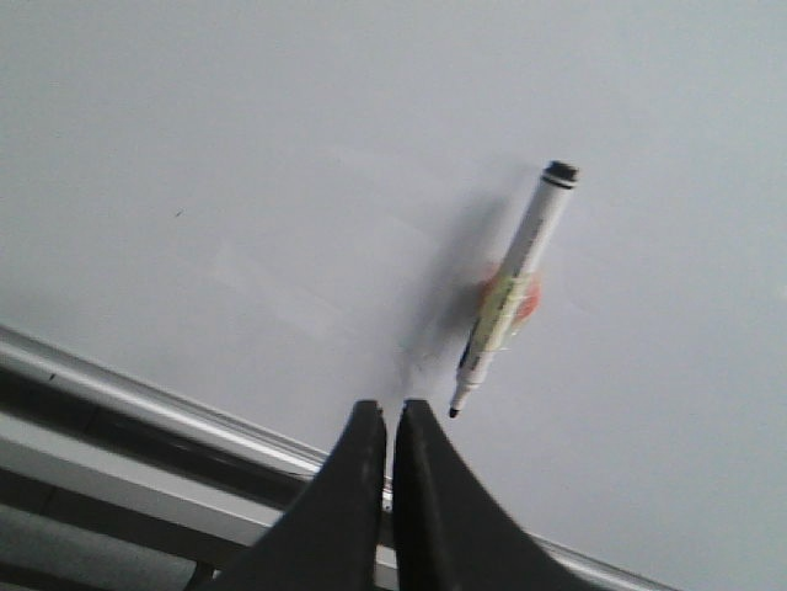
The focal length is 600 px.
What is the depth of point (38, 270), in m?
0.262
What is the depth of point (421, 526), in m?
0.074
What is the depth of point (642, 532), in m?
0.393
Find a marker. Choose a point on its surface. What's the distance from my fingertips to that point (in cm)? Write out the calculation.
Where the fingertips would meet: pixel (392, 443), depth ≈ 11.6 cm
Marker: pixel (490, 333), depth ≈ 28.4 cm
Ahead = object depth - fingertip depth = 28.4 - 11.6 = 16.8 cm
Right of the fingertips ≈ 4.5 cm
Down from the fingertips ≈ -0.4 cm
Distance = sqrt(ahead^2 + right^2 + down^2) = sqrt(16.8^2 + 4.5^2 + (-0.4)^2) = 17.4 cm
